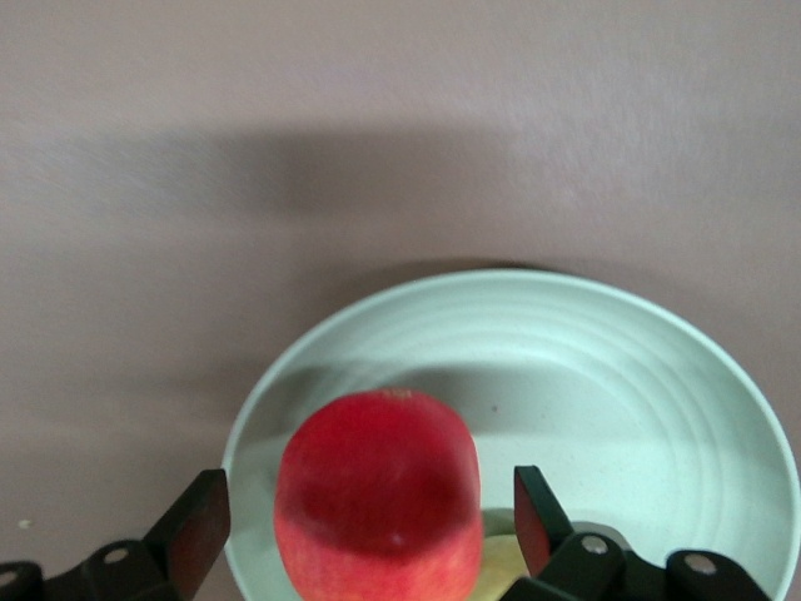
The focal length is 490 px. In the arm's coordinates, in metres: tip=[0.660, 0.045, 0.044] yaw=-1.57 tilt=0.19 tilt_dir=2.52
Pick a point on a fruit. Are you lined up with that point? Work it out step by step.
Fruit: pixel (379, 495)
Spot straight below the gripper: (371, 478)
Error right in the image ≈ 0.005 m
Error up in the image ≈ 0.006 m, after correcting for the viewing angle (in raw pixels, the point is below the landing spot)
Image right, in the arm's axes = (cos(yaw), sin(yaw)) = (cos(-1.57), sin(-1.57)) = (0.001, -1.000)
Image up, in the arm's axes = (-sin(yaw), cos(yaw)) = (1.000, 0.001)
Move = error right × image right + error up × image up = 0.005 × (0.001, -1.000) + 0.006 × (1.000, 0.001) = (0.006, -0.005) m
Target = tip + move = (0.660, 0.045) + (0.006, -0.005) = (0.666, 0.040) m
Length of the move = √(0.006² + (-0.005)²) = 0.008 m
Lined up (within 0.02 m)? 0.008 < 0.02, so yes
